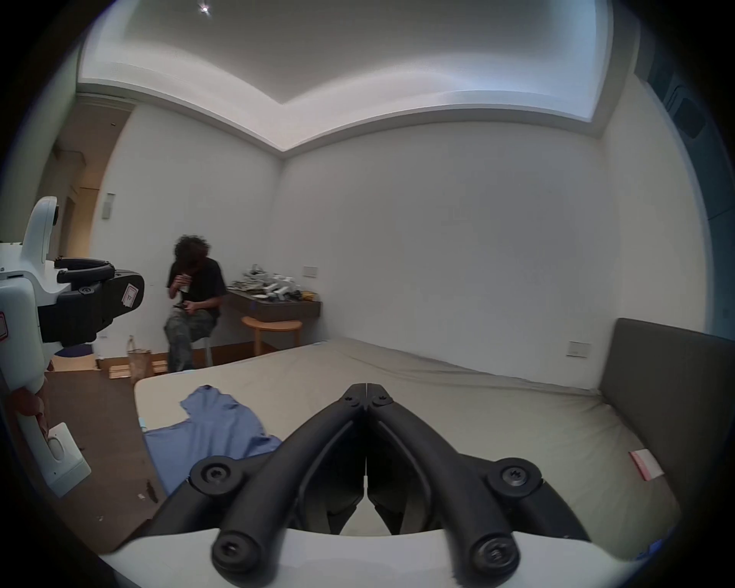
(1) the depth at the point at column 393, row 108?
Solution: 4.8 feet
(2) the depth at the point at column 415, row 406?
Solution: 2.7 feet
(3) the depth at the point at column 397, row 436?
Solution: 0.2 feet
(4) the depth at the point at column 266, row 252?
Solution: 7.7 feet
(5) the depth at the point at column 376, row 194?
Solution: 5.4 feet
